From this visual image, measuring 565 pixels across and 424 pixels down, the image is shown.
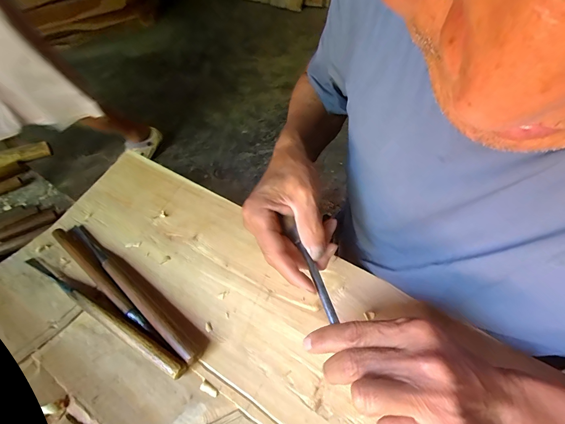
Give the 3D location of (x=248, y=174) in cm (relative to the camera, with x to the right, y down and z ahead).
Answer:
(-14.5, -15.9, 127.0)

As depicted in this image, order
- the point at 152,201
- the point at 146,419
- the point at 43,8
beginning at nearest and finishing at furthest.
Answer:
the point at 146,419 < the point at 152,201 < the point at 43,8

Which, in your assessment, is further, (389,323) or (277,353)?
(277,353)

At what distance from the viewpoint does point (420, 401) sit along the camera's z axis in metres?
0.184

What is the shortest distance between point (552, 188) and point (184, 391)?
1.078 ft

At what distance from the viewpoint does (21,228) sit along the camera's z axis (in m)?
0.438

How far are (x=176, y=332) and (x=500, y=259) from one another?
0.962 feet

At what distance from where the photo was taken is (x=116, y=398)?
0.278 m

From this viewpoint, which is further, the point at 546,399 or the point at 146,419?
the point at 146,419

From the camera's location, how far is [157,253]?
375mm

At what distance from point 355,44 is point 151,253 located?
1.080ft

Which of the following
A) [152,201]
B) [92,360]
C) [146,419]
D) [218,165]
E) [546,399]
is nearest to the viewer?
[546,399]

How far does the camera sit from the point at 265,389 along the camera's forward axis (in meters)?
0.289

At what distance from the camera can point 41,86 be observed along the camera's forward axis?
30.99 inches

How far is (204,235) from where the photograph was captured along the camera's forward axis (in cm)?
38.1

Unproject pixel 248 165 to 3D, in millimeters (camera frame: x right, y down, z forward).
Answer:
(-146, -202, 1294)

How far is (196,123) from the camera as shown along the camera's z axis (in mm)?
1521

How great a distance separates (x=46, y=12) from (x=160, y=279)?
6.606 feet

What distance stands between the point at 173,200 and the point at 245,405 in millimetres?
268

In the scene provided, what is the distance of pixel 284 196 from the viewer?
28.4 cm

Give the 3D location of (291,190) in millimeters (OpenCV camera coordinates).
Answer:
(8, -20, 281)

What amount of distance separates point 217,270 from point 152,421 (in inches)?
5.99
